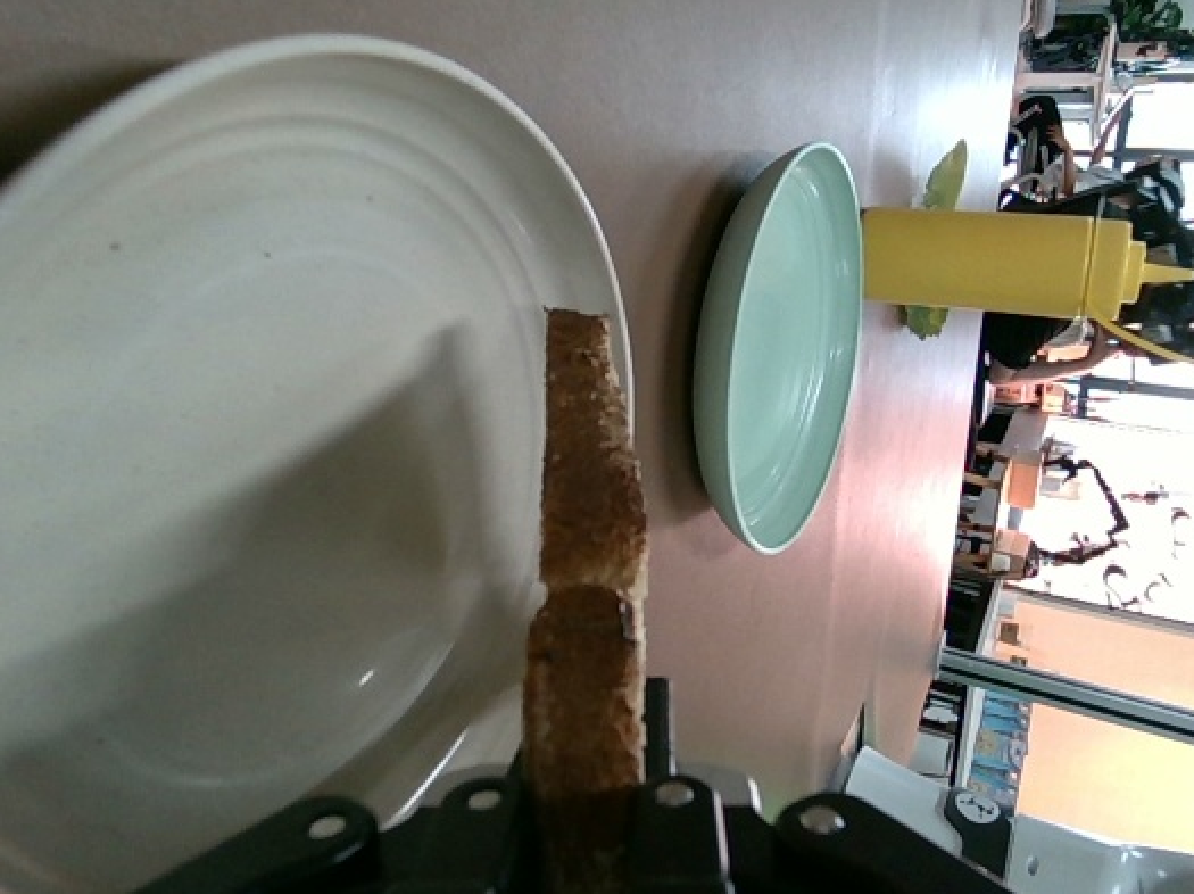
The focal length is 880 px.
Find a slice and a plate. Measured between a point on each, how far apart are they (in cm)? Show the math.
Slice: pixel (590, 524), depth ~ 14.1 cm
Plate: pixel (199, 408), depth ~ 15.8 cm
Gap in the image plane ~ 7.4 cm
Depth gap = 15.8 - 14.1 = 1.7 cm
Straight-line distance = sqrt(gap in the image plane**2 + depth gap**2) = sqrt(7.4**2 + 1.7**2) = 7.6 cm
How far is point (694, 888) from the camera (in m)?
0.091
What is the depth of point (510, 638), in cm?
26.3
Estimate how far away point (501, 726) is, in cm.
25.7
